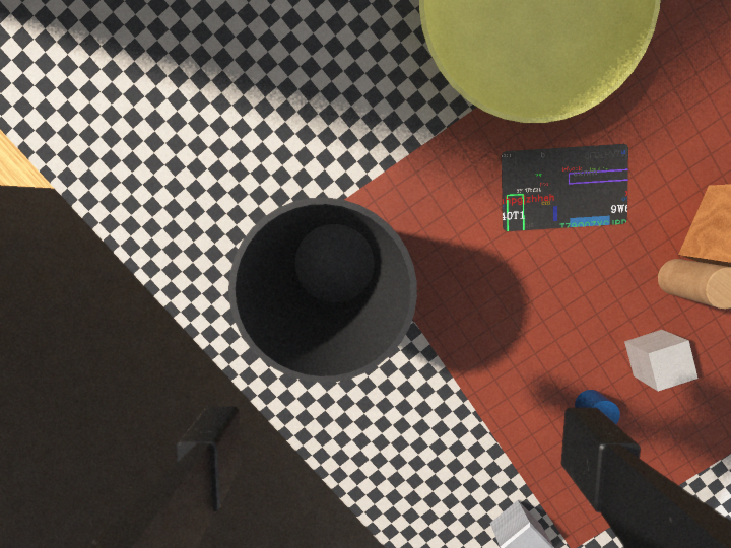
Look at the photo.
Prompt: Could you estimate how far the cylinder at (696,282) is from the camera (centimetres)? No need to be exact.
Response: Around 29 cm.

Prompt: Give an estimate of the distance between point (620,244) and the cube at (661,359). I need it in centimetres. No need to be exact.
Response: Estimated: 8 cm.

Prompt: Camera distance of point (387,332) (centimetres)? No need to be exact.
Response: Roughly 23 cm.

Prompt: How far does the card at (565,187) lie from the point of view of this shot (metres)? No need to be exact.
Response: Somewhere near 0.32 m.

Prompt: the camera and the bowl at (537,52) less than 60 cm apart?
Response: Yes.

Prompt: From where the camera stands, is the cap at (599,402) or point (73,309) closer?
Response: The cap at (599,402), it seems.

